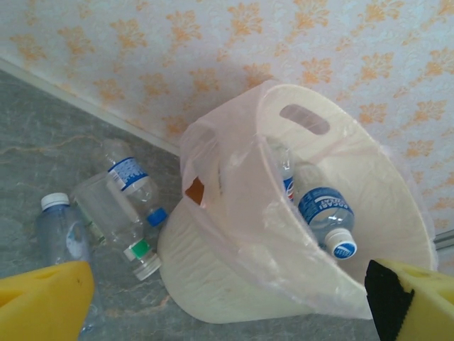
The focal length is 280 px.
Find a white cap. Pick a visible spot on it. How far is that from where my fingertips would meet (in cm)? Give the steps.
Where the fingertips would meet: at (227, 274), depth ≈ 9.4 cm
White cap: at (341, 245), depth ≈ 31.6 cm
Ahead = object depth − fingertip depth = 31.6 − 9.4 = 22.2 cm
Right of the fingertips ≈ 13.3 cm
Down from the fingertips ≈ 5.0 cm
Straight-line distance = √(ahead² + right² + down²) = √(22.2² + 13.3² + 5.0²) = 26.4 cm
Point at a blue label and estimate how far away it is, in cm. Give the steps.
Pixel: (126, 172)
Edge pixels: (114, 181), (138, 165)
Apparent span = √((138 − 114)² + (181 − 165)²) = 29 px
Physical span ≈ 4.5 cm
Distance = focal length × physical span / apparent span = 280 × 4.5 / 29 = 43.4 cm
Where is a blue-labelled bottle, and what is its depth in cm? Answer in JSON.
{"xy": [325, 209], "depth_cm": 34.7}
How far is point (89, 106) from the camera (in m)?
0.537
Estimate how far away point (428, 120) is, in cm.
50.6
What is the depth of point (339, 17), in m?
0.396
